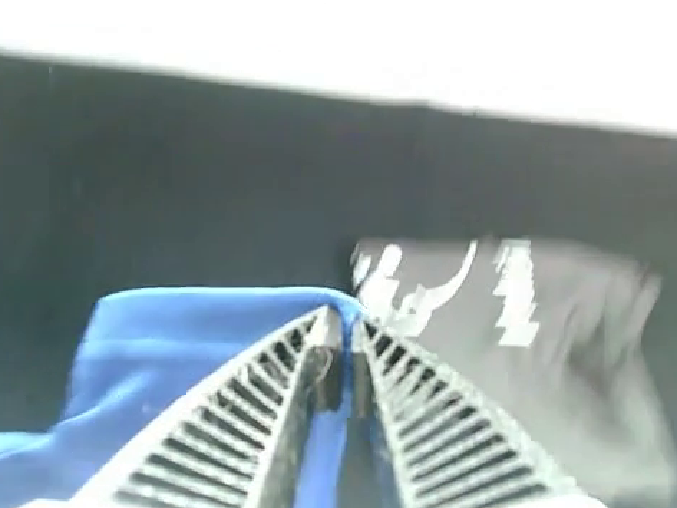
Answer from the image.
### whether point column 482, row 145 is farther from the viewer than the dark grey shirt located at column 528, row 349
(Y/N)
Y

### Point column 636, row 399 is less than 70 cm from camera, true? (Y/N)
Y

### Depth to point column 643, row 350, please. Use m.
about 0.418 m

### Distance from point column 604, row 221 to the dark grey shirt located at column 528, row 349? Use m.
about 0.141 m

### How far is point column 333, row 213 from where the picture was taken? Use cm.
about 45.2 cm

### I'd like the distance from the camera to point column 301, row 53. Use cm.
about 53.2 cm

